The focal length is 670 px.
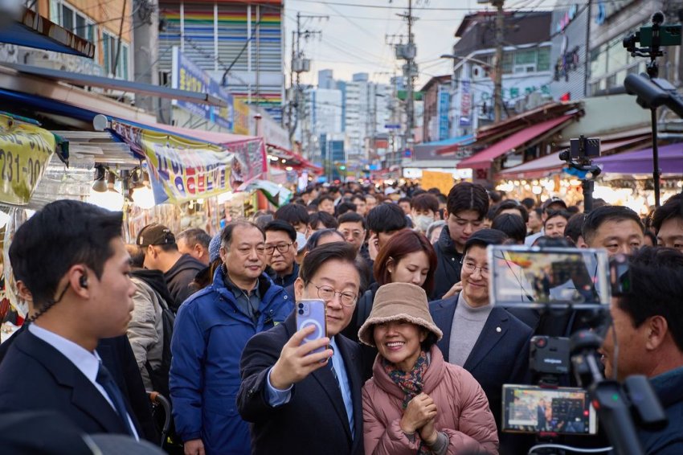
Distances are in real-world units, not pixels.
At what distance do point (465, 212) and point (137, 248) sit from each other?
2.85 m

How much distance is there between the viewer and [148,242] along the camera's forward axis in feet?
20.2

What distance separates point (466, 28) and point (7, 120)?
210 feet

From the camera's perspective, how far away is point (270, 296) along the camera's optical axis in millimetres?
4477

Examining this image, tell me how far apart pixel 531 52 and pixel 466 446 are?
169 feet

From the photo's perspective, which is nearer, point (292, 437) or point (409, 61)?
point (292, 437)

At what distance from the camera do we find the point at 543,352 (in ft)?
5.82

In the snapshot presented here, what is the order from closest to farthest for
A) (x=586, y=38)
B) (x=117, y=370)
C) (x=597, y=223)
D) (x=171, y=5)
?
(x=117, y=370), (x=597, y=223), (x=586, y=38), (x=171, y=5)

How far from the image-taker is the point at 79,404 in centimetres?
199

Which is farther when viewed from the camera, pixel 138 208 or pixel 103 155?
pixel 138 208

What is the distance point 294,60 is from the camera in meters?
52.0

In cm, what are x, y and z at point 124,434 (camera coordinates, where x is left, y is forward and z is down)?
(68, 211, 65)

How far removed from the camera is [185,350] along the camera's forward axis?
4.10m

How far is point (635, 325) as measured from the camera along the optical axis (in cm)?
221

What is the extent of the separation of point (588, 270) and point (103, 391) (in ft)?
4.93

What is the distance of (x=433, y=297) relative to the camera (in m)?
5.40

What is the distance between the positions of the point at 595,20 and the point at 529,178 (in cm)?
958

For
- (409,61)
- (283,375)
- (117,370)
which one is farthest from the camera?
(409,61)

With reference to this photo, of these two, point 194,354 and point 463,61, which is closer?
point 194,354

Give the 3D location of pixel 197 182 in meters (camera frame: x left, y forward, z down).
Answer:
(1.68, 7.82, -0.52)

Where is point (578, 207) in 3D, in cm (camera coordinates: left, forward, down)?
(-403, 1140, -33)

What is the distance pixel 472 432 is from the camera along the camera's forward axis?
298cm

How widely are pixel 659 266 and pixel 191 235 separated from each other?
193 inches
